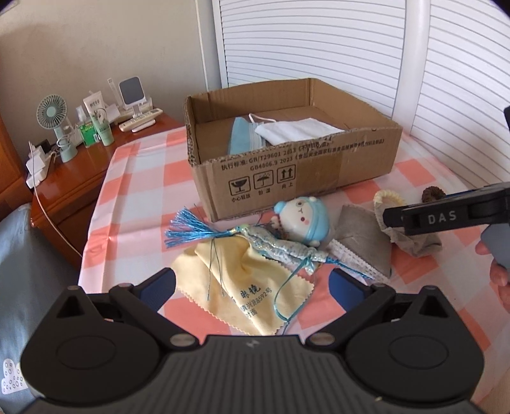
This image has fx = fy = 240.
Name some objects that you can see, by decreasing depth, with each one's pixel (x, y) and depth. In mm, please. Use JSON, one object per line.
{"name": "white remote control", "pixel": [132, 124], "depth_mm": 577}
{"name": "wooden side table", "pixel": [69, 194], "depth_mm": 423}
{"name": "white face mask", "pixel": [276, 133], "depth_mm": 323}
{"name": "blue face mask", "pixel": [244, 139], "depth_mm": 310}
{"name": "brown hair tie", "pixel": [431, 193], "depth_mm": 250}
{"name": "cardboard box", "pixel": [228, 186], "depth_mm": 225}
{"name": "gray fabric pouch", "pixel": [358, 241], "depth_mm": 205}
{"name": "beige scrunchie", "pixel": [418, 246], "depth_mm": 195}
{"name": "yellow cleaning cloth", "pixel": [228, 278], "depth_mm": 186}

